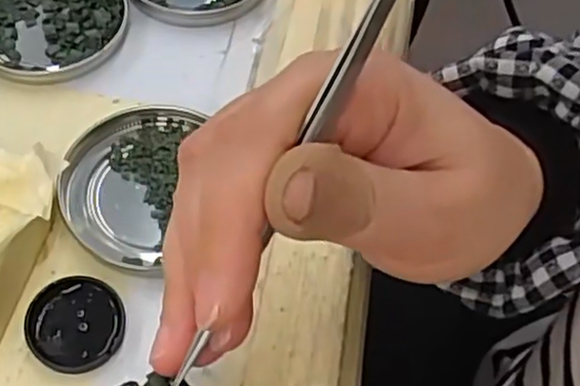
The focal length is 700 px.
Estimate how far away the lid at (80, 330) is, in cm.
25.9
